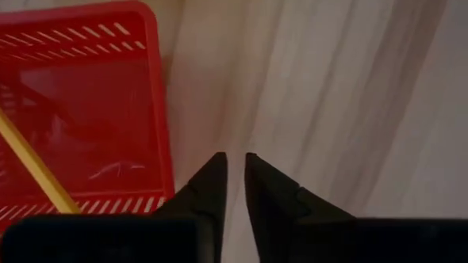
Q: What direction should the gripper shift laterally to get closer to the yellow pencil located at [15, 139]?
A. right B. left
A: B
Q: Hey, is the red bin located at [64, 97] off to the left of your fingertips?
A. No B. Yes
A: B
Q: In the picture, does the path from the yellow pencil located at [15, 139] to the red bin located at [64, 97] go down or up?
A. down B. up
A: B
